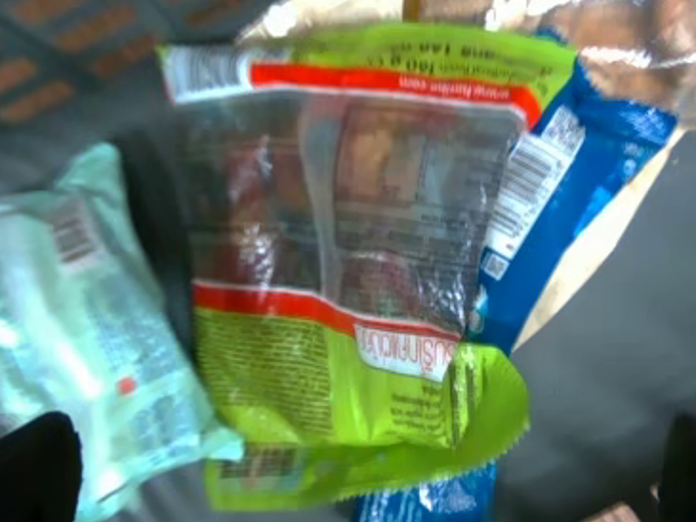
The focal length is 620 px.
sensor-to-spot at (12, 456) distance = 80 mm
the spot at (443, 218) vs the spot at (582, 471) farther = the spot at (582, 471)
depth at the spot at (323, 265) = 192 mm
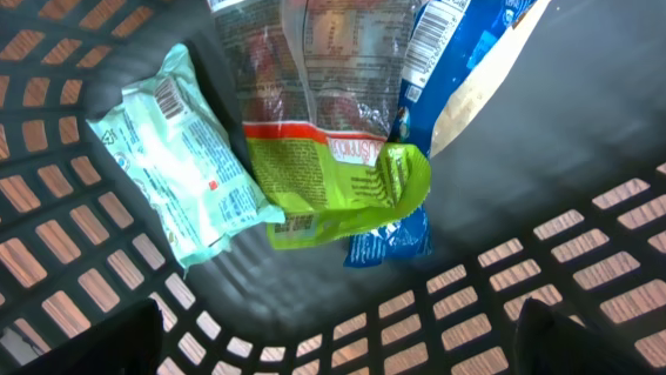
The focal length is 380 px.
sensor-to-spot at (654, 234) distance = 180 mm
depth at the spot at (210, 6) = 211 mm
